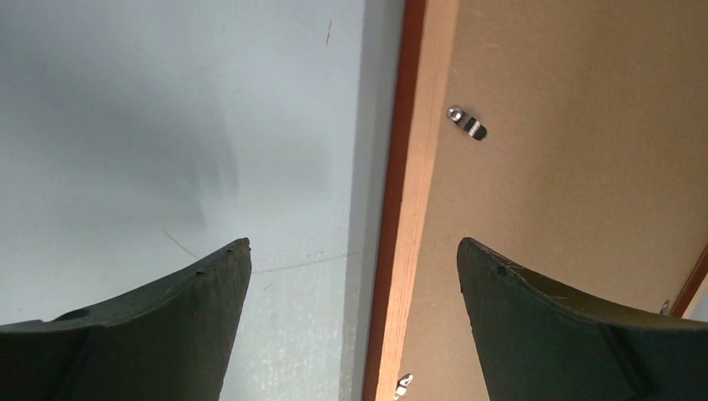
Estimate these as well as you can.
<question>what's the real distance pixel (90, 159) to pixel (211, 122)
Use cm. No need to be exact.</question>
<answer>5 centimetres.</answer>
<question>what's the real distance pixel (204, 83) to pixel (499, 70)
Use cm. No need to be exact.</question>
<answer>13 centimetres.</answer>
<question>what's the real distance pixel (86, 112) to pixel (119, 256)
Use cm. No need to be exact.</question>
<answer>6 centimetres.</answer>
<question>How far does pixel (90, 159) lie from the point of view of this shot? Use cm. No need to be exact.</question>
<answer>13 centimetres.</answer>
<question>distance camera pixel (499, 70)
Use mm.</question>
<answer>173 millimetres.</answer>
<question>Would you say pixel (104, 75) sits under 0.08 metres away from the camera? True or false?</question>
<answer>False.</answer>
